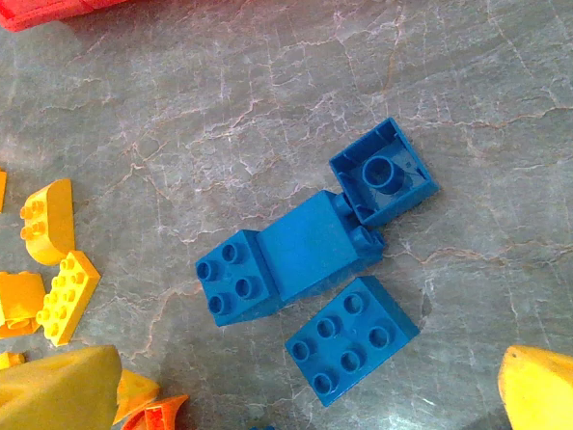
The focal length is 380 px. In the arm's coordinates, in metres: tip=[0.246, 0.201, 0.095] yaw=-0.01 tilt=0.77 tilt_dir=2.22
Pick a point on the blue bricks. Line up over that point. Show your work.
Blue bricks: at (315, 255)
Spot straight below the gripper: (391, 330)
Offset right in the picture ≈ -0.026 m
Offset up in the picture ≈ 0.030 m
Picture right, in the arm's axes = (cos(yaw), sin(yaw)) = (cos(-0.01), sin(-0.01)) = (1.000, -0.010)
Picture up, in the arm's axes = (-sin(yaw), cos(yaw)) = (0.010, 1.000)
Move = offset right * picture right + offset up * picture up = -0.026 * (1.000, -0.010) + 0.030 * (0.010, 1.000) = (-0.026, 0.030) m
New position = tip + move = (0.246, 0.201) + (-0.026, 0.030) = (0.220, 0.231) m
Distance to move = sqrt((-0.026)^2 + 0.030^2) = 0.040 m
Lined up before the move (within 0.02 m)? 0.040 >= 0.02, so no
